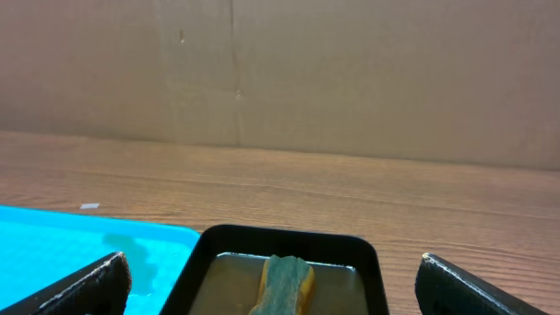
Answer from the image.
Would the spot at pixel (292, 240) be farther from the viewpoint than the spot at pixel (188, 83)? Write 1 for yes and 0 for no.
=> 0
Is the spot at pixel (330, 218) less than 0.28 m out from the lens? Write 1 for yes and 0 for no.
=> 0
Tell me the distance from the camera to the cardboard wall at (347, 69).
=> about 0.552 m
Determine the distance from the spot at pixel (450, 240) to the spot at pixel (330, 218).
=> about 0.155 m
